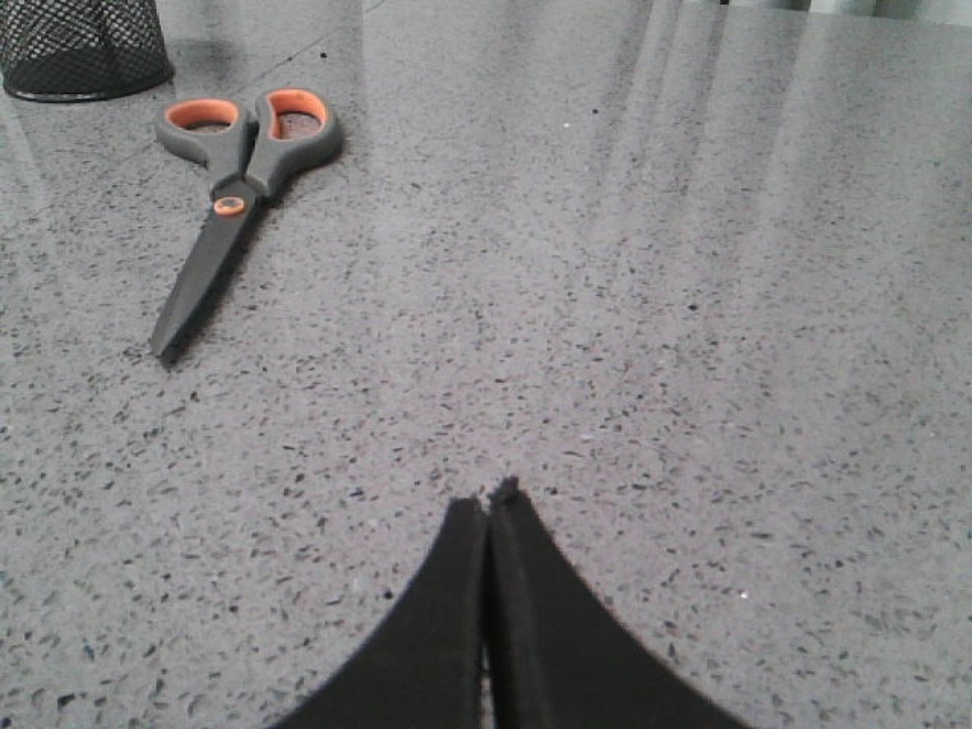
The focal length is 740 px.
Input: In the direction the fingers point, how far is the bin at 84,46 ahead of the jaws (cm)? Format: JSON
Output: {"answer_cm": 29.4}
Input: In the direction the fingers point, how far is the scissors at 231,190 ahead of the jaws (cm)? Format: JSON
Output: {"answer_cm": 18.7}
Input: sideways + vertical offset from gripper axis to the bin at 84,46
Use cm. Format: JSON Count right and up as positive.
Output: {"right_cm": -19.3, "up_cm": 8.0}
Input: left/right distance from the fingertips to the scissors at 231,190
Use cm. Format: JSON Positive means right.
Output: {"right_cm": -9.6}
